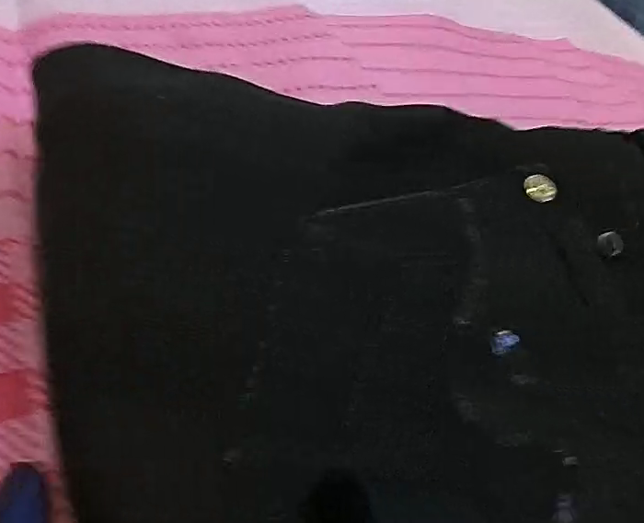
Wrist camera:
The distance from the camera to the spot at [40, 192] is 12.1 cm.
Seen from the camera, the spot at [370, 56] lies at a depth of 27.4 cm.
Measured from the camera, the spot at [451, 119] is 17.8 cm away.
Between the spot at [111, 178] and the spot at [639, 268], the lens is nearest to the spot at [111, 178].
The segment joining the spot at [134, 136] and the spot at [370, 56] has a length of 17.8 cm.
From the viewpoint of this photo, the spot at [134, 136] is 12.8 cm away.
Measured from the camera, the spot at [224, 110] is 14.2 cm away.
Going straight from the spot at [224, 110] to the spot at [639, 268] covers 14.1 cm.
